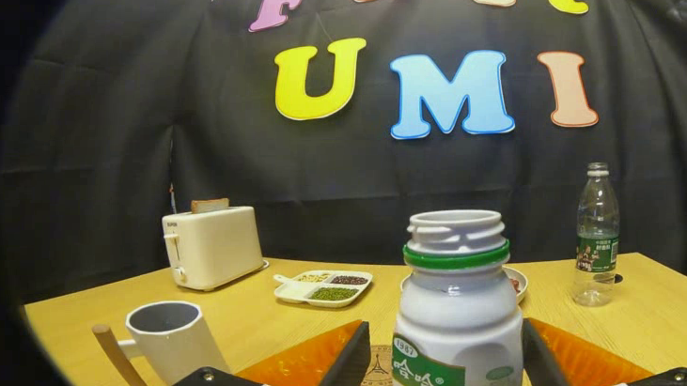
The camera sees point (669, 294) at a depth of twenty-three centimetres.
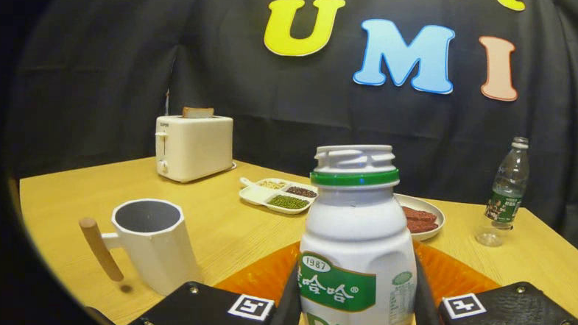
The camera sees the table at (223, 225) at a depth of thirty-six centimetres.
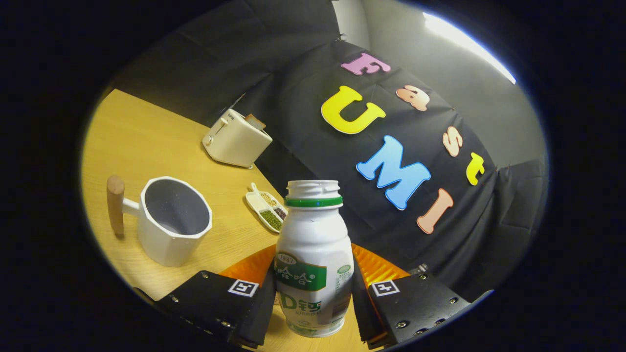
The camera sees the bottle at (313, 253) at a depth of eight centimetres.
